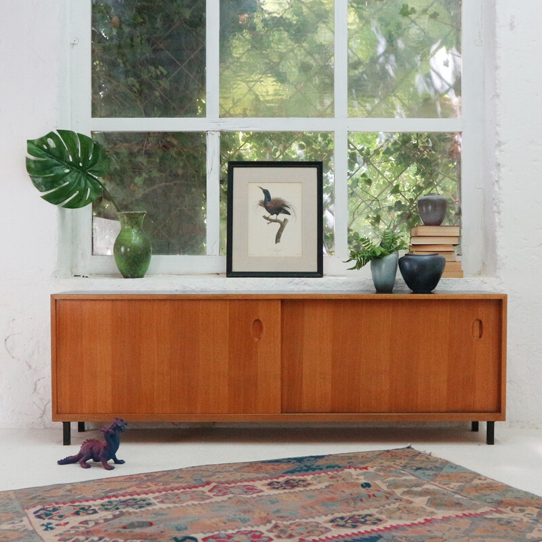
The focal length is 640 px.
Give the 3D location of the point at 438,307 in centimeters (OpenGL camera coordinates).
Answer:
(77, -17, -299)

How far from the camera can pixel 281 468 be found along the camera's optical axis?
261 cm

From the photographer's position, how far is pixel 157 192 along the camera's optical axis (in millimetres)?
3543

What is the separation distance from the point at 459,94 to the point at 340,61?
2.25ft

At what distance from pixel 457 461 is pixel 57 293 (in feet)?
6.37

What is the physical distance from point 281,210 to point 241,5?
1.17 meters

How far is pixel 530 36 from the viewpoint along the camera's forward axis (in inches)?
133

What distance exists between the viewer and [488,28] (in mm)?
3486

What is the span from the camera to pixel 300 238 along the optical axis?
3.39m

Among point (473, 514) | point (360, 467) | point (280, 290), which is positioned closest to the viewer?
point (473, 514)

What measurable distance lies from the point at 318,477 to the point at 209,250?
4.86ft

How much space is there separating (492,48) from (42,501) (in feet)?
10.0

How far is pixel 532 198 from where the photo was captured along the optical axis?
11.1 feet

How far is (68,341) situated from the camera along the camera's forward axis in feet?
9.73

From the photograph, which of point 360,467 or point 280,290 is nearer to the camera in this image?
point 360,467

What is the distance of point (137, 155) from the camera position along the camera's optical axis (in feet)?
11.6

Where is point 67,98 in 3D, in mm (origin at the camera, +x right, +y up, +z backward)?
(-1103, 935, -3488)

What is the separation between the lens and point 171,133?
11.6 ft

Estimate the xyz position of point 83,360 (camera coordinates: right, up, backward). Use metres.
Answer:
(-0.86, -0.41, -2.96)

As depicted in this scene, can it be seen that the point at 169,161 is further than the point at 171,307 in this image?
Yes

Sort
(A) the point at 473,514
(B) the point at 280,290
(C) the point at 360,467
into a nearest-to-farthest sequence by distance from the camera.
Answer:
(A) the point at 473,514
(C) the point at 360,467
(B) the point at 280,290

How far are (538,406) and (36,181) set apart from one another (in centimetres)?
287

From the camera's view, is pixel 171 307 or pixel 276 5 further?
pixel 276 5
